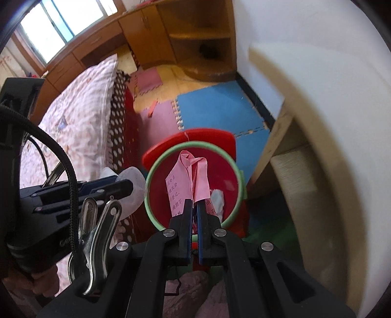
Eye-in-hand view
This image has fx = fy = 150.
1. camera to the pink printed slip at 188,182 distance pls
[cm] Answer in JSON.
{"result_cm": 13.8}
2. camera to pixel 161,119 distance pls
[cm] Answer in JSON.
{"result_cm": 110.3}
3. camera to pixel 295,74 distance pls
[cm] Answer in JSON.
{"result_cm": 8.3}
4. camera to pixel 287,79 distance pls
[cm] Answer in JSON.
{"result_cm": 8.5}
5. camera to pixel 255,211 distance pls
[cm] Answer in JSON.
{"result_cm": 72.9}
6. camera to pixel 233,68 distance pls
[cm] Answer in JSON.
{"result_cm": 100.4}
